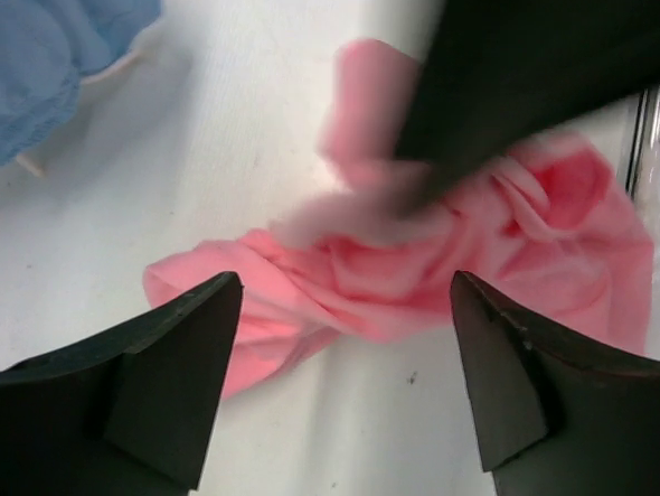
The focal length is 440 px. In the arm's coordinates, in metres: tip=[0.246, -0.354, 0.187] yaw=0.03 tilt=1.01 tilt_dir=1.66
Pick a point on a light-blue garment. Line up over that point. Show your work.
Light-blue garment: at (72, 13)
Spot straight below the gripper: (370, 284)
Offset right in the image ~ -0.167 m
Offset up in the image ~ 0.154 m
Image right, in the arm's axes = (cos(yaw), sin(yaw)) = (cos(0.03), sin(0.03)) = (1.000, 0.030)
Image up, in the arm's axes = (-sin(yaw), cos(yaw)) = (-0.030, 1.000)
Move = offset right * image right + offset up * image up = -0.167 * (1.000, 0.030) + 0.154 * (-0.030, 1.000) = (-0.172, 0.149) m
New position = tip + move = (0.246, -0.354) + (-0.172, 0.149) = (0.074, -0.205) m
Distance to move = sqrt((-0.172)**2 + 0.149**2) = 0.228 m
Lined up to begin with (within 0.02 m)? 0.228 >= 0.02, so no
